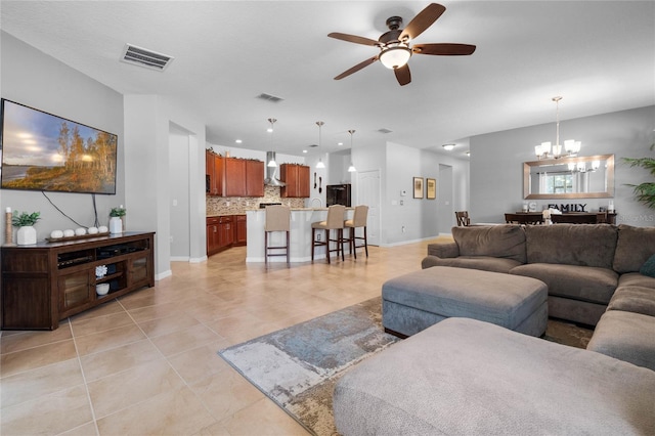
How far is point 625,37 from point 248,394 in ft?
15.0

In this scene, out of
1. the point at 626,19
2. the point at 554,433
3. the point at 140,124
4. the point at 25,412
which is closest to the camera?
the point at 554,433

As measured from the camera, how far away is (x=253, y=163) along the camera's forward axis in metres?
8.14

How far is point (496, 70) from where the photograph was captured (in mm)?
3691

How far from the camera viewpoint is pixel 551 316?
9.00 ft

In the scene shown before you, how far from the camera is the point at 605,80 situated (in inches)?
157

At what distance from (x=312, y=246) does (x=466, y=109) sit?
3.61 metres

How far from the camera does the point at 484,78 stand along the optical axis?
391cm

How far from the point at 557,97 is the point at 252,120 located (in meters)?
5.05

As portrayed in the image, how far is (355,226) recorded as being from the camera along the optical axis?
238 inches

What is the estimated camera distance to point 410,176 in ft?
28.0

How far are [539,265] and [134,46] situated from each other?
15.2 ft

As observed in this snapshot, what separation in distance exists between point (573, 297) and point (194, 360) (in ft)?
10.2

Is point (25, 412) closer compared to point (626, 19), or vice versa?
point (25, 412)

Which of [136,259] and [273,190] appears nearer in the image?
[136,259]

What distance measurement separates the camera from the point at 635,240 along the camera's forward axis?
2.76 m

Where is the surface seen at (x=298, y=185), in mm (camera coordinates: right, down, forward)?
(-891, -984, 9195)

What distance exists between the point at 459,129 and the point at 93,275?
6.73 m

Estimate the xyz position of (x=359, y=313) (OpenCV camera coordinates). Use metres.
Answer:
(0.32, 0.94, 2.95)

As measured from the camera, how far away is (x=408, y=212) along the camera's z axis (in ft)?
27.8

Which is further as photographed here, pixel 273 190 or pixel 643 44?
pixel 273 190

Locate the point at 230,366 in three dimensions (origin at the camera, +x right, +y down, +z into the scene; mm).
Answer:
(-647, 996, 2014)

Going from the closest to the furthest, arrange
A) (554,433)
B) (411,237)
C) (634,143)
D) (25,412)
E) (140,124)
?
(554,433), (25,412), (140,124), (634,143), (411,237)
